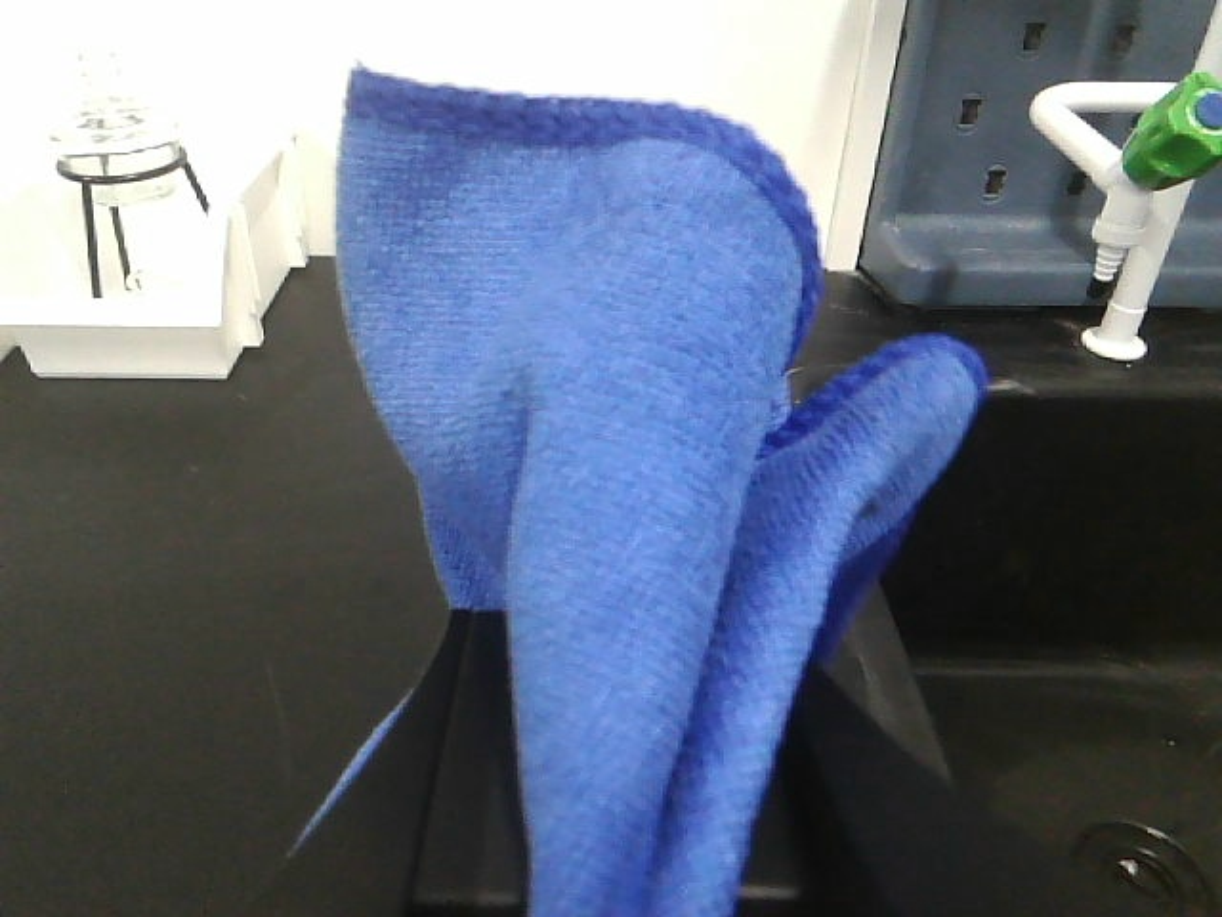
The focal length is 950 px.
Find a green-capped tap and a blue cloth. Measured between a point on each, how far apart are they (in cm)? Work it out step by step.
Green-capped tap: at (1146, 191), depth ≈ 47.4 cm
Blue cloth: at (631, 518), depth ≈ 8.7 cm
Offset across the image ≈ 29.2 cm
Depth offset = 47.4 − 8.7 = 38.7 cm
Total distance = √(offset across the image² + depth offset²) = √(29.2² + 38.7²) = 48.5 cm
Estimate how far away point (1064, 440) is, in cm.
66.9
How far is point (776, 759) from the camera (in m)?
0.09
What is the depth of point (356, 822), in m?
0.08
